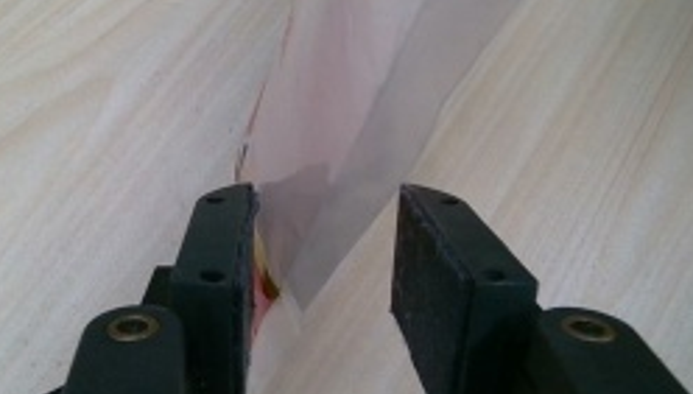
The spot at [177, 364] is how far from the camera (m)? Roughly 0.066 m.
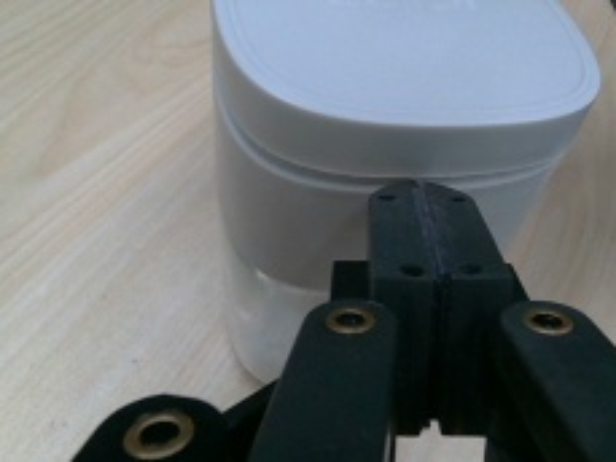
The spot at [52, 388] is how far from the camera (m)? Roughly 0.183 m.
